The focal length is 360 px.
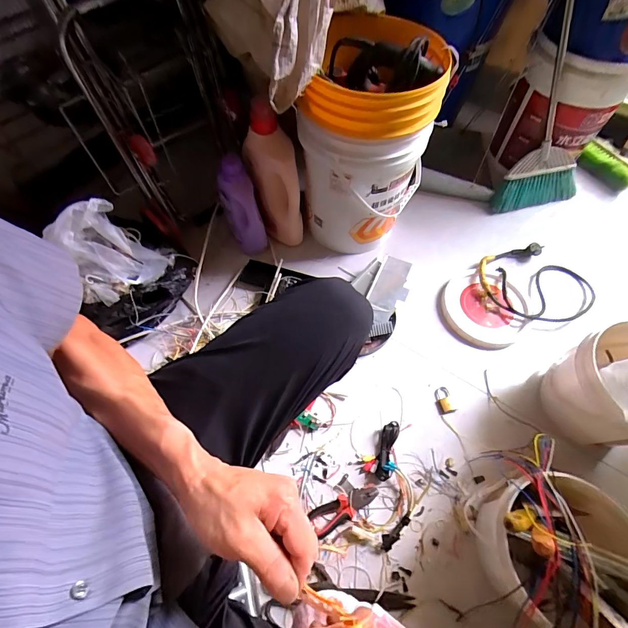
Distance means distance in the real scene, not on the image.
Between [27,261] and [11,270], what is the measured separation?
19mm

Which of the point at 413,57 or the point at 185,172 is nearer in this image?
the point at 413,57

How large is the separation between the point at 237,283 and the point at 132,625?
763mm

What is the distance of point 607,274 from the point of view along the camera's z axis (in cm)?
151.9

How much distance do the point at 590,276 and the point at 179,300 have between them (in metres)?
1.653

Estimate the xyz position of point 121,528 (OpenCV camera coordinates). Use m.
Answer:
(-0.145, 0.161, 0.271)

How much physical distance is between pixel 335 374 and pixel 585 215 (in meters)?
1.545

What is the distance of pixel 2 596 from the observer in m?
0.193

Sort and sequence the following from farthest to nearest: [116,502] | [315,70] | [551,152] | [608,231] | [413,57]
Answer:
[608,231]
[551,152]
[413,57]
[315,70]
[116,502]

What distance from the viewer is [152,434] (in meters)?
0.325

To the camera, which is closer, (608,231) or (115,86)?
(115,86)

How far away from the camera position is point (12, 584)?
199 millimetres

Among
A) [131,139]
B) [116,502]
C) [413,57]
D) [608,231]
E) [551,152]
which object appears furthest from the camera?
[608,231]

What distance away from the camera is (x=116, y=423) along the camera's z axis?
0.345 m

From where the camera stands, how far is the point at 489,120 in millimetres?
1181

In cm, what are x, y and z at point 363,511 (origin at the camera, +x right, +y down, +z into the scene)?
(9.9, 39.4, 71.8)

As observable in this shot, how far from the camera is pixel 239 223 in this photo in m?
0.956

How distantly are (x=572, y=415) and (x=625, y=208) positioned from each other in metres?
1.168

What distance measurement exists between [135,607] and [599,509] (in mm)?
749

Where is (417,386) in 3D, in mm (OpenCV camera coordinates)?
(244, 170, 848)

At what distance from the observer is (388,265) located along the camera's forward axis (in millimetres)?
978

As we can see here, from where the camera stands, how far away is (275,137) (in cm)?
78.2

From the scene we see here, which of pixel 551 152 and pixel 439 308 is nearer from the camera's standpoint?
pixel 439 308
